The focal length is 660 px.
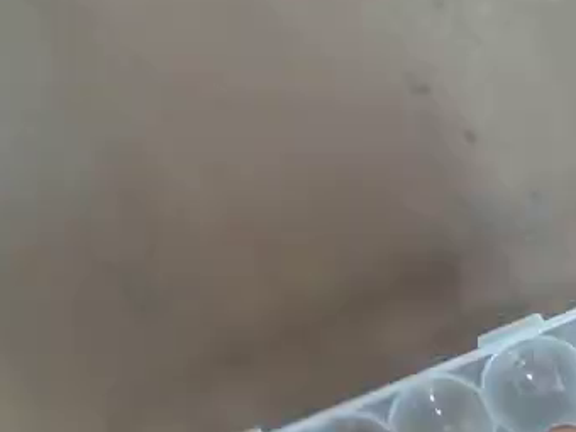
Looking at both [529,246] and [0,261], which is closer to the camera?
[529,246]

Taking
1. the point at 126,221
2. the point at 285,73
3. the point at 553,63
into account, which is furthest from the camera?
the point at 126,221

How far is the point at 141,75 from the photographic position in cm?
33.6

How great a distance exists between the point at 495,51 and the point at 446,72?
0.023 meters

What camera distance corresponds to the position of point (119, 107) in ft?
1.119

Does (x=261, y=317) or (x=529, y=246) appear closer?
(x=529, y=246)

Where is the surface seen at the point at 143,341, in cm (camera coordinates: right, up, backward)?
(-7.8, -6.8, -35.7)

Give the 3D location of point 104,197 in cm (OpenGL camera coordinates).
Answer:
(-9.4, 0.9, -35.0)

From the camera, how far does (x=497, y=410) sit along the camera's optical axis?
297 mm

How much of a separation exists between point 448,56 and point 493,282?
108mm

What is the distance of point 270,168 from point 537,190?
0.129 meters

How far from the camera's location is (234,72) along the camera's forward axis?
1.068ft

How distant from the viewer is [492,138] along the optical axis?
0.994 ft

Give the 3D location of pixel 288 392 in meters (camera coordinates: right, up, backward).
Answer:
(0.001, -0.094, -0.343)

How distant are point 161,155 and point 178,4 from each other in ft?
0.236

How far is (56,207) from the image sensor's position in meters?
0.357

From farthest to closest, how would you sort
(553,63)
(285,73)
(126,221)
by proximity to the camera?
(126,221), (285,73), (553,63)

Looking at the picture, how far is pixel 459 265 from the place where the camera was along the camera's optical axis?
314 millimetres

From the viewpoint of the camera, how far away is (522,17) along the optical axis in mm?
293

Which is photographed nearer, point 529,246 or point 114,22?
point 529,246

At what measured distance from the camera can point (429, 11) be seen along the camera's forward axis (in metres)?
0.302

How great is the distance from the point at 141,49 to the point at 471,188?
0.174m

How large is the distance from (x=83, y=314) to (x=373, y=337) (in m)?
0.158
